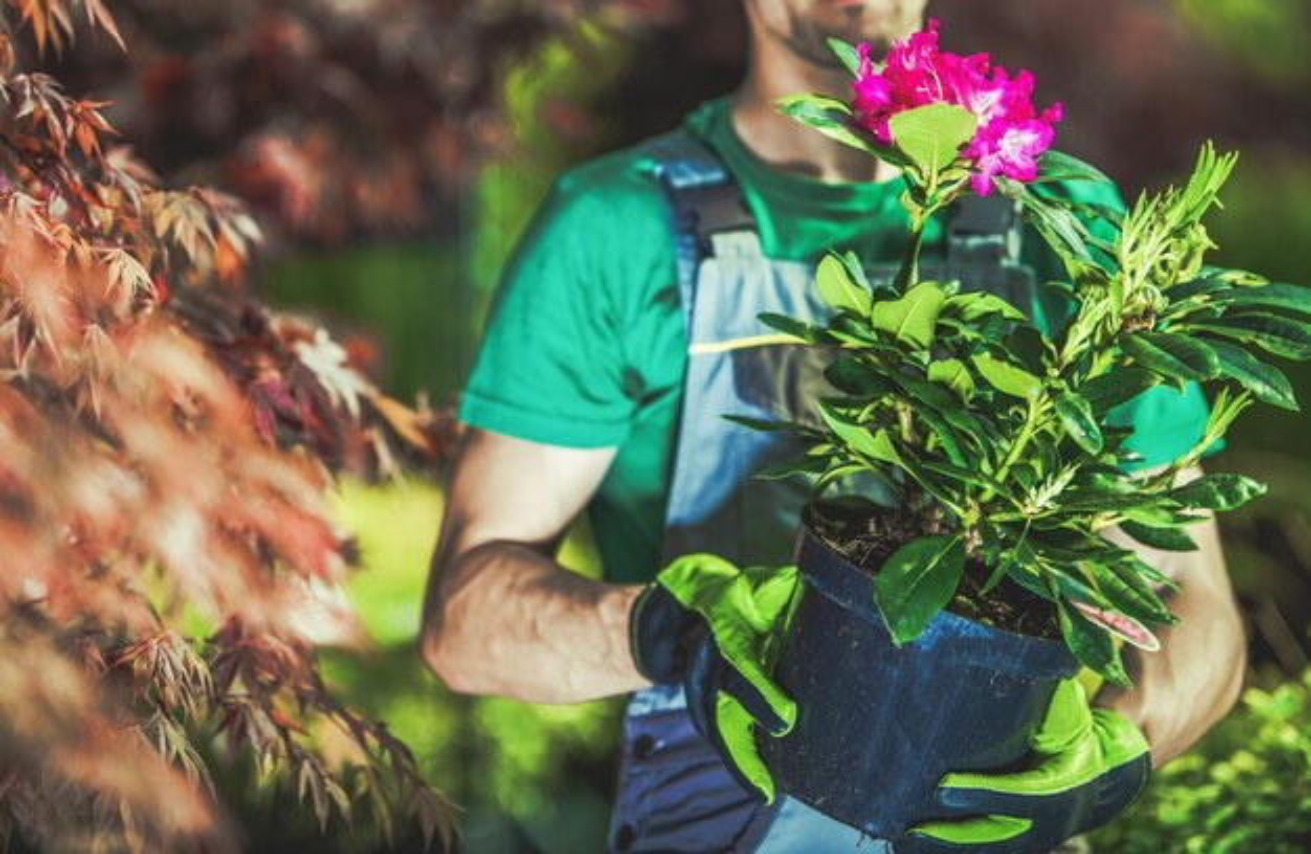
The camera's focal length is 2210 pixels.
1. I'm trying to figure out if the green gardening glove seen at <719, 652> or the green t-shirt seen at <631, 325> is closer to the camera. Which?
the green gardening glove
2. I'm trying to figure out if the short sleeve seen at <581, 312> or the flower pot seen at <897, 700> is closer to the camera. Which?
the flower pot
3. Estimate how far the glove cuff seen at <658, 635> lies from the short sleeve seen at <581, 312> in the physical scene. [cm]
about 28.5 cm
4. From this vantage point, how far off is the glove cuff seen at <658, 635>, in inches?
about 60.5 in
